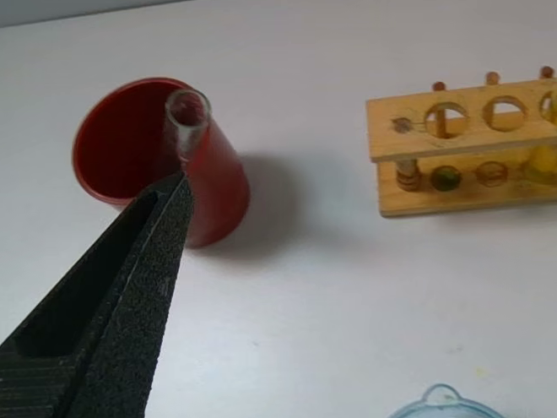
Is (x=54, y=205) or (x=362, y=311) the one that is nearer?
(x=362, y=311)

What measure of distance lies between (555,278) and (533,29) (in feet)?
0.638

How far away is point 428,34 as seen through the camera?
16.11 inches

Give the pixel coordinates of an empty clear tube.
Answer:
[187, 112]

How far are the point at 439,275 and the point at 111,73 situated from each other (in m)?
0.321

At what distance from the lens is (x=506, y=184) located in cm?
33.2

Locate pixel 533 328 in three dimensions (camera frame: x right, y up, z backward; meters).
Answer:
(0.151, -0.071, -0.303)

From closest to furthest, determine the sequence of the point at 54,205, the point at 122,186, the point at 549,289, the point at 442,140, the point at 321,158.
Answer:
the point at 442,140, the point at 549,289, the point at 122,186, the point at 321,158, the point at 54,205

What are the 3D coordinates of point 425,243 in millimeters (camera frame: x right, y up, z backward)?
(96, -22, -344)

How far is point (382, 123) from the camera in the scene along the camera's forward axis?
28.6cm

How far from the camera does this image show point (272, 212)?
15.17 inches

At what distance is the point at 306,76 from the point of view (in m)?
0.425

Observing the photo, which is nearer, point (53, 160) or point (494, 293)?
point (494, 293)

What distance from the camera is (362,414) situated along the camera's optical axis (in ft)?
1.027

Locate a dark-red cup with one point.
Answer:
[163, 160]

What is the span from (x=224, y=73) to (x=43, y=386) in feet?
1.296

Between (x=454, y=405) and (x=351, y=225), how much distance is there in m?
0.139

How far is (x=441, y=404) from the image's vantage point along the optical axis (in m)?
0.268

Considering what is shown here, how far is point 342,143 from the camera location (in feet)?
1.289
